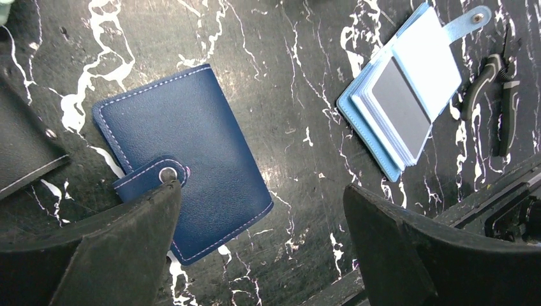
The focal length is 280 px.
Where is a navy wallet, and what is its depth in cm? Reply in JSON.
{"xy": [168, 125], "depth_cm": 15.5}
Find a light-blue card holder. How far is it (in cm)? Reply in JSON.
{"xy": [418, 50], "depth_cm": 26.6}
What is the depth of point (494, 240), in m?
0.072
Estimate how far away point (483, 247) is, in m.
0.062
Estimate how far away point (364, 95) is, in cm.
23.1
